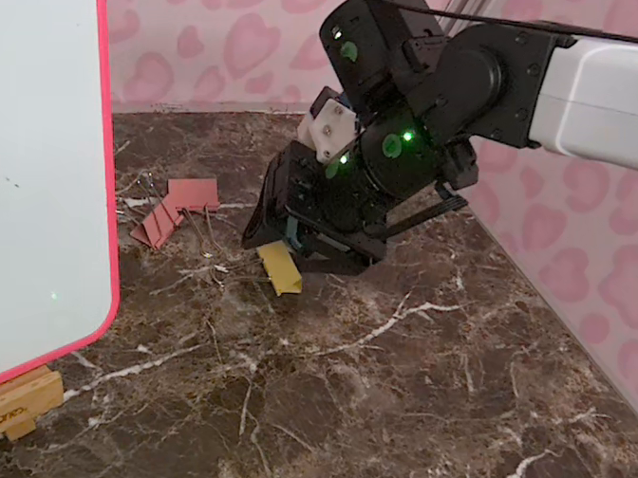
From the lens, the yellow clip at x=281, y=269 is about 529 millimetres away.
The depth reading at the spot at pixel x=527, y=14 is 828 millimetres.
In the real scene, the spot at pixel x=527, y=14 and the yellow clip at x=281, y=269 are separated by 489 millimetres, point to point.
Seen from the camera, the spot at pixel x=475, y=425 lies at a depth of 566 millimetres.
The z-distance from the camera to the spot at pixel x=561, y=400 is 640 millimetres.
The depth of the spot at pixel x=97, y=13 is 329 millimetres.
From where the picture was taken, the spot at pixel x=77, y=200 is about 351 millimetres away.
